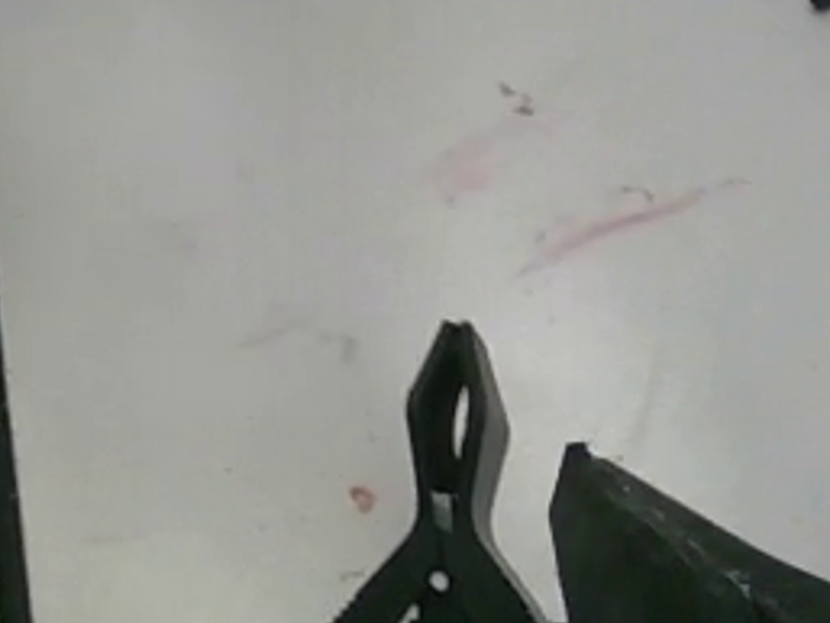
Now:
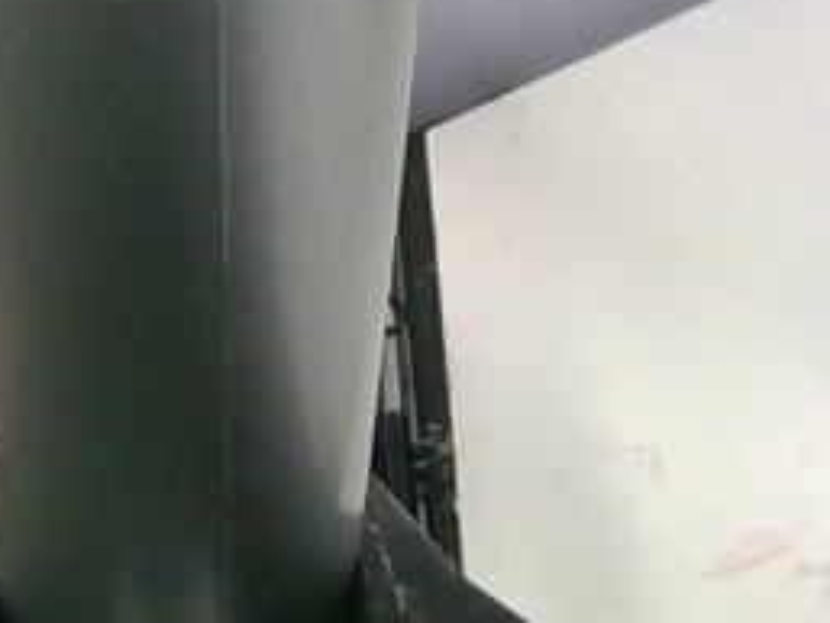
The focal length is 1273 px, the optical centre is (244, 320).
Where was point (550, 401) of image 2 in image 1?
[87, 180]
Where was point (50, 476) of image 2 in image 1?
moved
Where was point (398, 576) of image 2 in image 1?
on the gripper
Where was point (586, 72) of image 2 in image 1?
out of view
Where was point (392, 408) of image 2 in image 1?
out of view
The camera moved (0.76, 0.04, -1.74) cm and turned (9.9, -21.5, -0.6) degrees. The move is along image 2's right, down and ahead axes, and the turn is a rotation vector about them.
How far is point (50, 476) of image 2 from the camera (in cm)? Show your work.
Same point in image 1: it moved, so can't triangulate
Depth ≈ 9.1 cm
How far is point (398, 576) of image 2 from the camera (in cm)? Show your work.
Same point in image 1: it moves with the camera, so can't triangulate
Depth ≈ 10.4 cm
